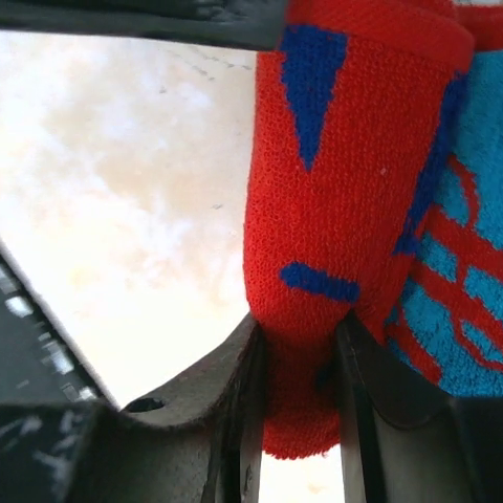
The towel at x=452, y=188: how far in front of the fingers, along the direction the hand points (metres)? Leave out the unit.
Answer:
0.019
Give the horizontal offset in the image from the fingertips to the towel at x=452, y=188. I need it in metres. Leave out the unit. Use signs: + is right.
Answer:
0.043
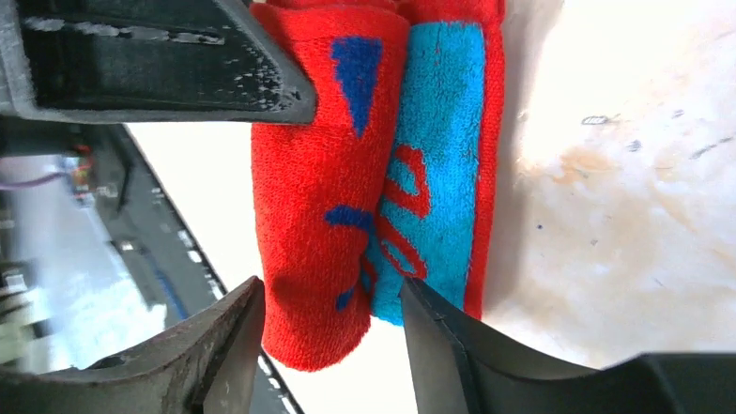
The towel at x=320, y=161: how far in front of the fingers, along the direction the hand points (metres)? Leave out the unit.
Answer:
0.021
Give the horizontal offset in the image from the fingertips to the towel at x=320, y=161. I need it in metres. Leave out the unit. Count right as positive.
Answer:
-0.005
